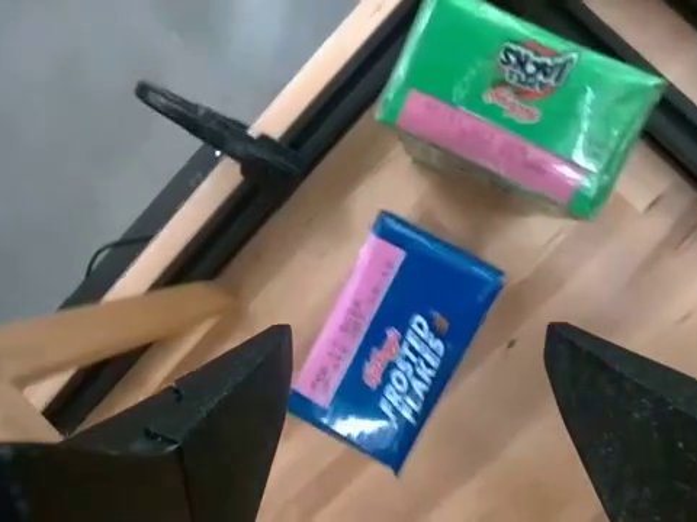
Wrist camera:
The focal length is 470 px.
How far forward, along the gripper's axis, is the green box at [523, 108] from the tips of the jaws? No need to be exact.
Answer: around 4 centimetres
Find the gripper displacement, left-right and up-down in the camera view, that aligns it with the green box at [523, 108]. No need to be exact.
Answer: right 3 centimetres, up 5 centimetres
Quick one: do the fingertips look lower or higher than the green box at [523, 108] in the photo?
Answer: lower
